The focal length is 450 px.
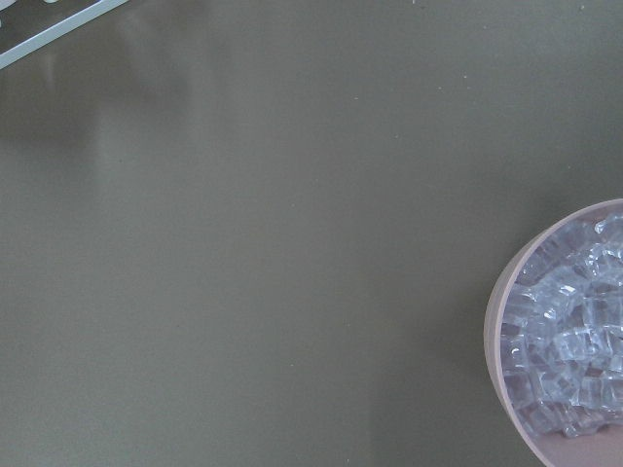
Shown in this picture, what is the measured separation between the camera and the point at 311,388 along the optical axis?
0.383m

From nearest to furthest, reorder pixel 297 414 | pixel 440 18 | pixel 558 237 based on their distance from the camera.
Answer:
1. pixel 558 237
2. pixel 297 414
3. pixel 440 18

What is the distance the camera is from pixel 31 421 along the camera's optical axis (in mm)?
379

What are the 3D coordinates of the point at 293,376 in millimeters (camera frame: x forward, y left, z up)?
(383, 16, -119)

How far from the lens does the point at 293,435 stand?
14.96 inches

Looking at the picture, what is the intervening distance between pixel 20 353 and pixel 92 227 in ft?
0.403

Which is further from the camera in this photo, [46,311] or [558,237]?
[46,311]

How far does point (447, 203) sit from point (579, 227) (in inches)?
4.11

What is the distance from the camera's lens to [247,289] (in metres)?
0.388

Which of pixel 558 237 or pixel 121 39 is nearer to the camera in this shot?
pixel 558 237

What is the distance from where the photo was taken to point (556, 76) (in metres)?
0.403

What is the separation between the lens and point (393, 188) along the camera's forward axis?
396 mm

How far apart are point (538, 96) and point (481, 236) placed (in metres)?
0.136

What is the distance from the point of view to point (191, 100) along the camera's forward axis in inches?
15.73

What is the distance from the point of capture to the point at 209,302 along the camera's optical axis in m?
0.387

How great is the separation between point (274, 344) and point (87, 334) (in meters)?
0.159

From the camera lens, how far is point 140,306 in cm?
38.7

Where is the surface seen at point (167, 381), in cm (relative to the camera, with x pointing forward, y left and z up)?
(38.3, 12.2, -12.3)

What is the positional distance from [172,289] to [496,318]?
0.846 ft

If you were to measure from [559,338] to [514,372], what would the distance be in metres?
0.043

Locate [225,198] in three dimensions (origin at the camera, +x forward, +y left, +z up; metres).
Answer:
(0.394, 0.075, 0.032)

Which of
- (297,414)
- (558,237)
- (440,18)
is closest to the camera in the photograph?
(558,237)

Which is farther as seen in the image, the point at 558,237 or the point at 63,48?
the point at 63,48
